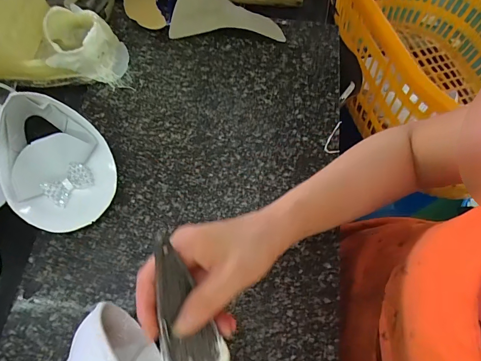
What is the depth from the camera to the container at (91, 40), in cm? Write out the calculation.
Opposite edges: (45, 60), (129, 60)
Actual span parallel to the image plane ≈ 11.4 cm
Span in the image = 129 - 45 = 84 px
Focal length ≈ 340 px
Depth = focal length · actual span / span in the image = 340 · 11.4 / 84 = 46.1 cm
